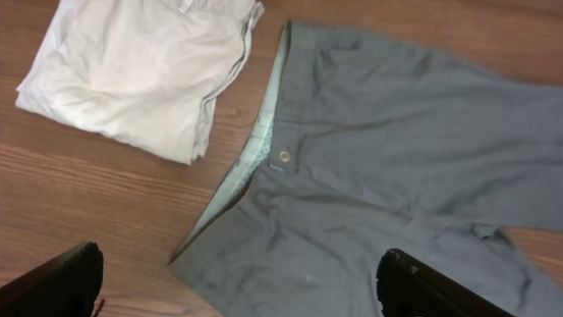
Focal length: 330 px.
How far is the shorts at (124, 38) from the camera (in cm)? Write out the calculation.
Actual span ≈ 26.1 cm
Endpoints: (56, 14), (234, 78)
Span in pixels = √((234 - 56)² + (78 - 14)²) = 189 px
Distance = focal length × actual span / span in pixels = 330 × 26.1 / 189 = 45.6 cm
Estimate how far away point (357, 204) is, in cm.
47.2
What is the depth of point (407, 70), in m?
0.502
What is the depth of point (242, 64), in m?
0.467
